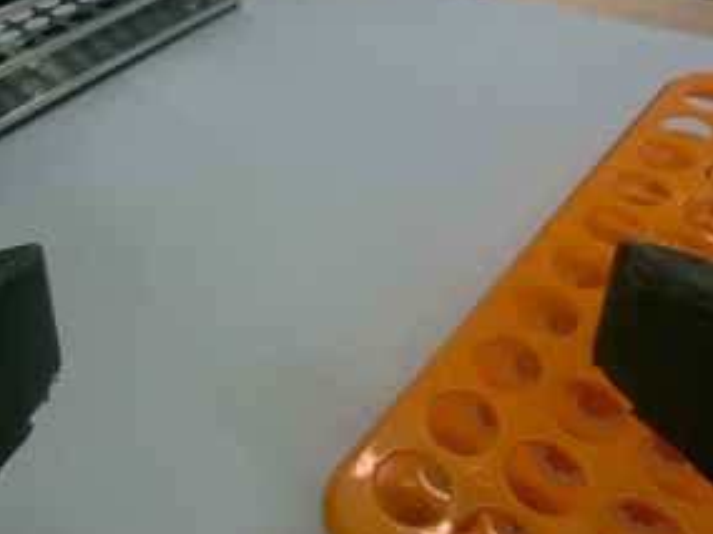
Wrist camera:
Tell me the distance from the viewpoint to point (352, 404). Use centimetres.
20.4 cm
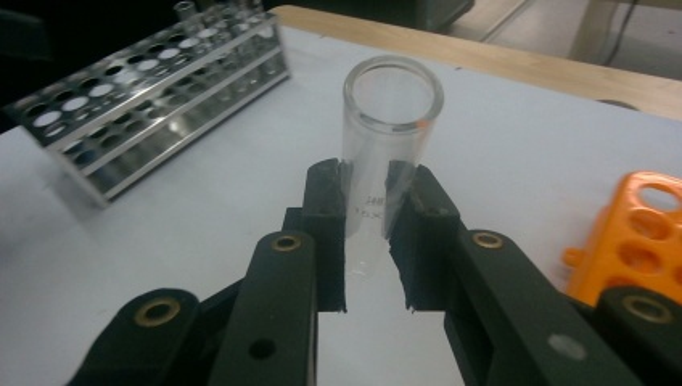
Tell me the distance from the viewpoint to point (642, 42). Use centimetres.
156.8 cm
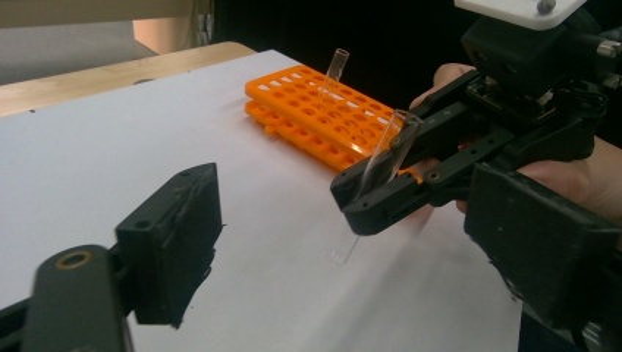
Tell me the distance from the viewpoint to point (339, 228). Use centimetres.
30.6 cm
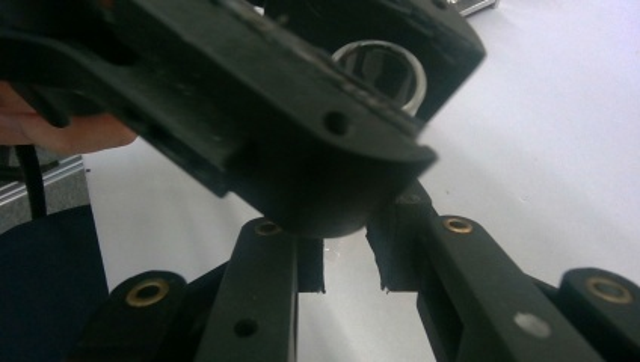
Tell me the distance from the viewpoint to point (169, 326). Use centimetres.
6.1 cm
